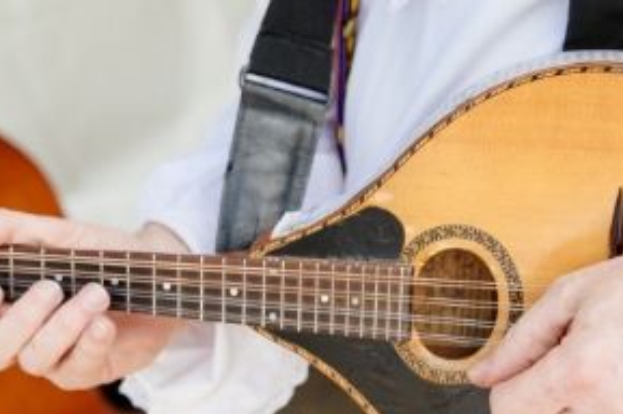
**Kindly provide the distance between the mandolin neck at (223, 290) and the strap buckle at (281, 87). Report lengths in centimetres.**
15.1 centimetres

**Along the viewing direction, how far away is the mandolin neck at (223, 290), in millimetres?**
1262 millimetres

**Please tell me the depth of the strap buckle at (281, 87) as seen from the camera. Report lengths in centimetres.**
134.9 centimetres

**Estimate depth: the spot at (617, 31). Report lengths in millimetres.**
1221 millimetres

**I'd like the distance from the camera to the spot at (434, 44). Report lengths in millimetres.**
1312 millimetres

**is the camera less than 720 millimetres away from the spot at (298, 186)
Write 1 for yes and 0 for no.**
0

